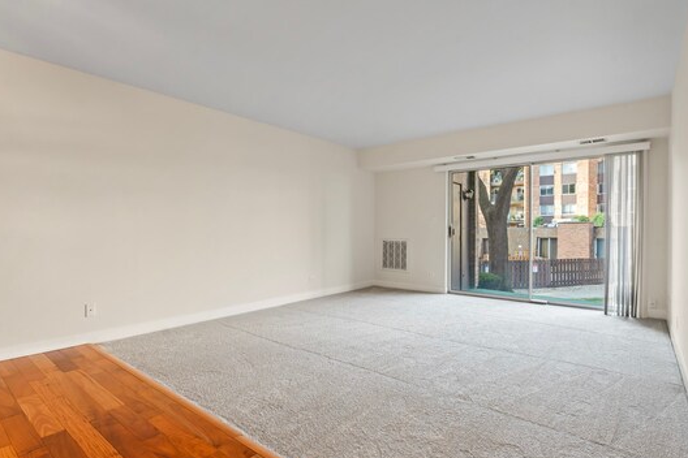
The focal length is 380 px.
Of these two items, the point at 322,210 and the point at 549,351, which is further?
the point at 322,210

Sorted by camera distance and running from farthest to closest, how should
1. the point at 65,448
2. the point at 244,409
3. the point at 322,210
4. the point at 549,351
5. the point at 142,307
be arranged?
the point at 322,210 → the point at 142,307 → the point at 549,351 → the point at 244,409 → the point at 65,448

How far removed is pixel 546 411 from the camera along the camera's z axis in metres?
2.30

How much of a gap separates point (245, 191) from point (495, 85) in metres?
3.23

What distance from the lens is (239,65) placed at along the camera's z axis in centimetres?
347

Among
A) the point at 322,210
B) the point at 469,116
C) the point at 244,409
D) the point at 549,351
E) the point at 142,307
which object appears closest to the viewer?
the point at 244,409

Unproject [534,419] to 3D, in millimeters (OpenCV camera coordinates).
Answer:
(1107, 1111, 2214)

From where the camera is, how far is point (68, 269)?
3562 millimetres

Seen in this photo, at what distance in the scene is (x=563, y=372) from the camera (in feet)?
9.57

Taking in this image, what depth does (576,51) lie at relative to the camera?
3.16 meters

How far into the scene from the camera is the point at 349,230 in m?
6.76

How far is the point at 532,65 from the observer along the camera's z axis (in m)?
3.43

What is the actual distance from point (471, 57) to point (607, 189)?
288 cm

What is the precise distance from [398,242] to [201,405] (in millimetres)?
5035

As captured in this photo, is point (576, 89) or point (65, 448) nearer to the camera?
point (65, 448)

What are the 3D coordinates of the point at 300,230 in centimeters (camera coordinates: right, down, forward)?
(-67, 3, 585)

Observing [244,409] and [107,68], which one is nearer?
[244,409]

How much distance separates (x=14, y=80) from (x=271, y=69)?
86.3 inches

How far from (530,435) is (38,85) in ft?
15.2

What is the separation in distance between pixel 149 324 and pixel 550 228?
248 inches

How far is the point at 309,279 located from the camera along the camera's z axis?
5992 millimetres

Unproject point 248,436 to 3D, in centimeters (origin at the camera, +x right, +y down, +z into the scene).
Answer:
(-53, 114, 207)

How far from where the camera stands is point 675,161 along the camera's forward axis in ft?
11.9
